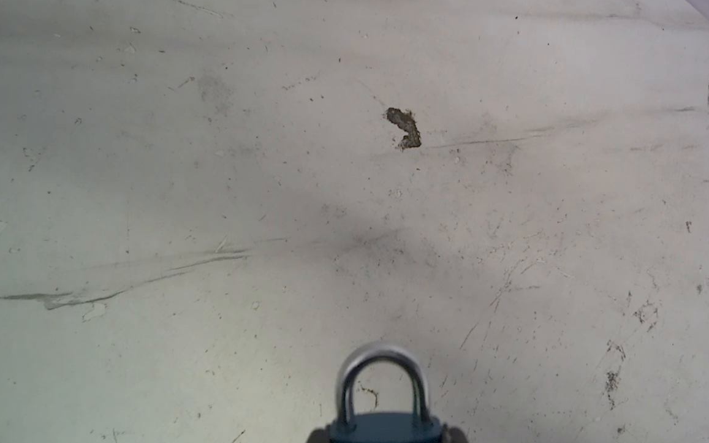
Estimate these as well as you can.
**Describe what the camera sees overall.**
The view is mostly a pale, worn surface with grey streaks, scratches and small dark specks. A dark chipped or stained patch stands out above the middle. At the bottom edge, a padlock is partly in view, with its lower part cut off.

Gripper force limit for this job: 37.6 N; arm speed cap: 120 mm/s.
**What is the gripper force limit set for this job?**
37.6 N

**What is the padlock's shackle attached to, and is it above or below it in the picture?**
The shackle is attached to the padlock's body and appears above it in the picture.

**What's the distance from my viewpoint to the table seen at (x=192, y=177) (cm)?**
Looking through the camera, the table seen at (x=192, y=177) is about 24.0cm away.

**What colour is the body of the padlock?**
The padlock's body is dark blue-grey.

